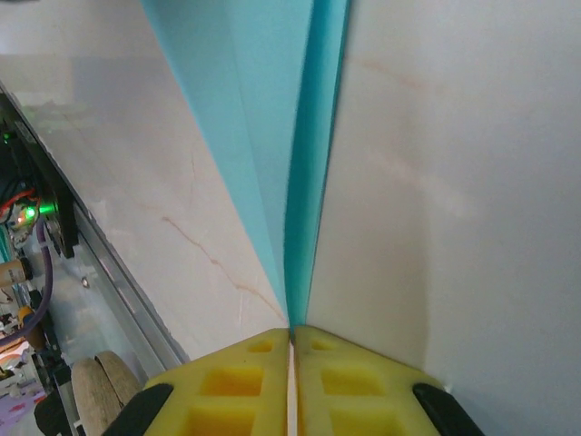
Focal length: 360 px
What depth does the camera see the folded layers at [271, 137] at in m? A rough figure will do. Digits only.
0.08
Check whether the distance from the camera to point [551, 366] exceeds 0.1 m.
no
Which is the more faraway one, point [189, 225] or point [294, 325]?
point [189, 225]
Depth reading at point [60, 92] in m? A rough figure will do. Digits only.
0.20
